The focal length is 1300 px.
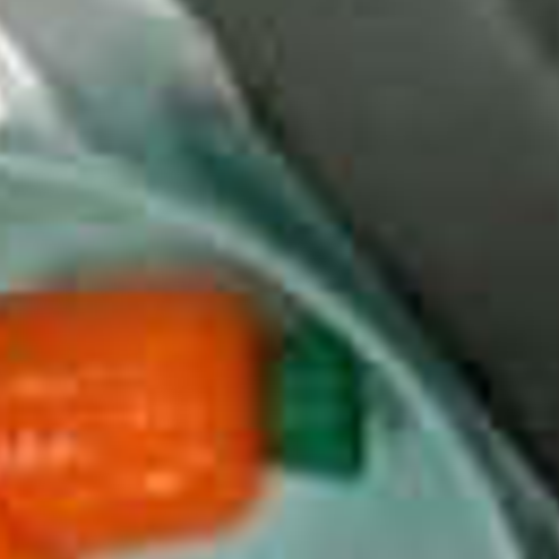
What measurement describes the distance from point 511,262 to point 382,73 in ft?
0.105

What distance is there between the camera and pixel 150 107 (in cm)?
17.4

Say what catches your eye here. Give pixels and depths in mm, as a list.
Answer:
- toy carrot [81, 434]: 161 mm

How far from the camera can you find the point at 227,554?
19.7 cm

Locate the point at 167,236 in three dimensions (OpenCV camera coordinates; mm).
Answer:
(-15, -6, 176)

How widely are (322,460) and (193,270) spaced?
0.103ft

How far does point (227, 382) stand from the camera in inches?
6.34

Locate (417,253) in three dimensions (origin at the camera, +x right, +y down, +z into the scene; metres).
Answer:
(0.019, -0.004, 0.182)

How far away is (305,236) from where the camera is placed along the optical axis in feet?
0.589

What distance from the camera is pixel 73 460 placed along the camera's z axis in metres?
0.161

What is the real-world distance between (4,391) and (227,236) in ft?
0.154

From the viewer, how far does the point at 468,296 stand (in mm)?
183

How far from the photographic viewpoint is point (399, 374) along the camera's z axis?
0.429 ft

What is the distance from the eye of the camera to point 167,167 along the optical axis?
17.5 cm
